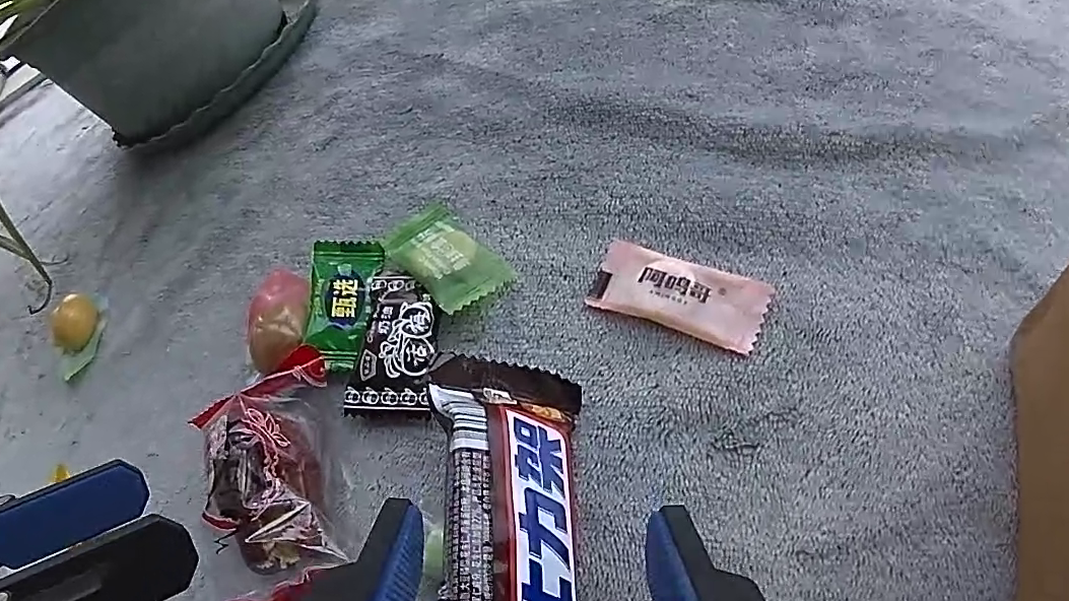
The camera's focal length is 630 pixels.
Of the grey cloth at (871,96) and the potted plant at (149,14), which has the smaller depth?
=> the grey cloth
how long is the pink sachet at (719,308) actually, not in the image
Use cm.
=> about 4.8 centimeters
